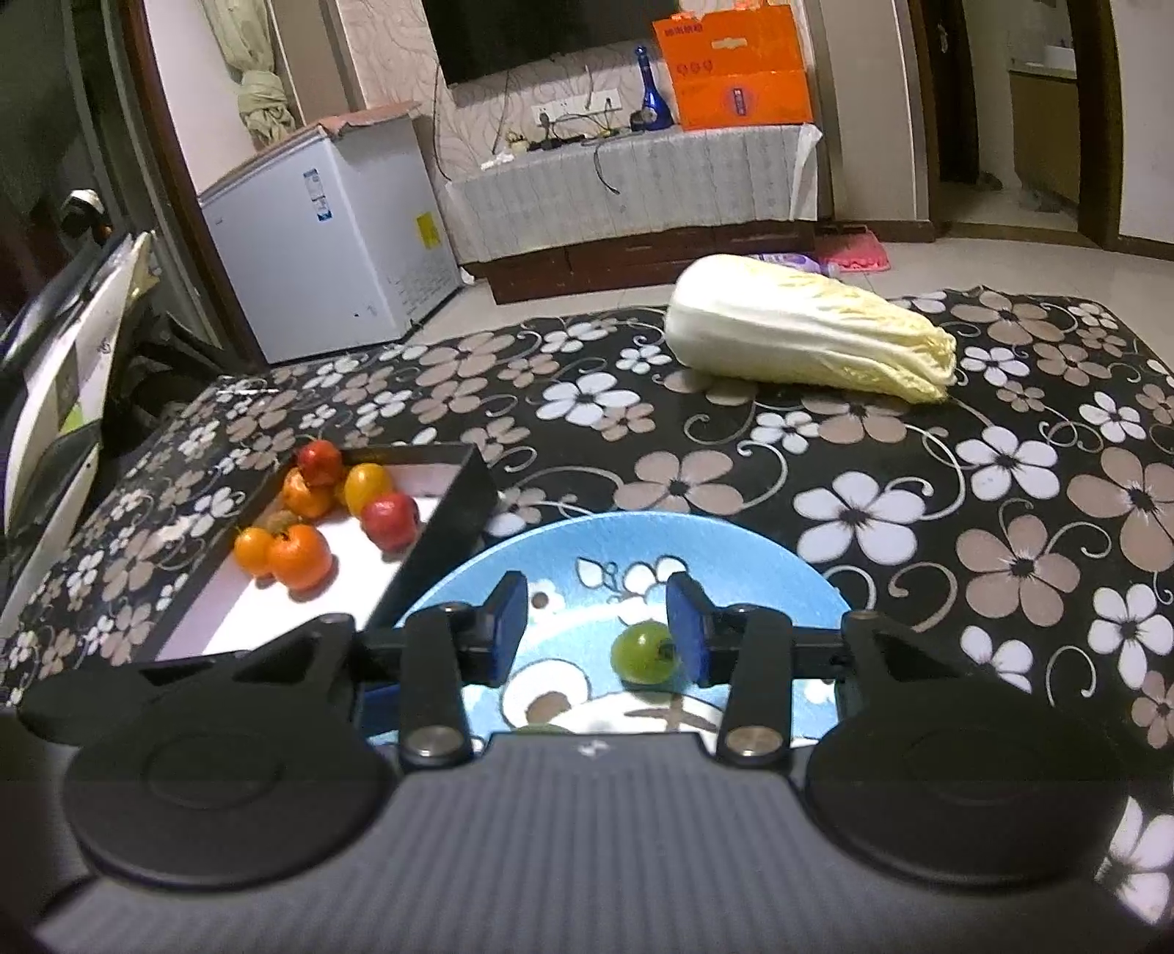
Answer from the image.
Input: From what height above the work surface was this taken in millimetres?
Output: About 210 mm
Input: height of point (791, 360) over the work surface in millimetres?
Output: About 30 mm
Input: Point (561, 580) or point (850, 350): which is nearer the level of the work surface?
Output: Point (561, 580)
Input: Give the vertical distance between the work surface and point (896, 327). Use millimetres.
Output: About 51 mm
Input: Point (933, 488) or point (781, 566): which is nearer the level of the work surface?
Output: Point (933, 488)
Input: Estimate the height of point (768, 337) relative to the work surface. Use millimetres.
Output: About 46 mm
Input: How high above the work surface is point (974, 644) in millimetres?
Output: About 0 mm
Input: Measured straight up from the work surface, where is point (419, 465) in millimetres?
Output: About 29 mm
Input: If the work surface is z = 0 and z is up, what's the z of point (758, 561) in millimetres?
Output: About 30 mm
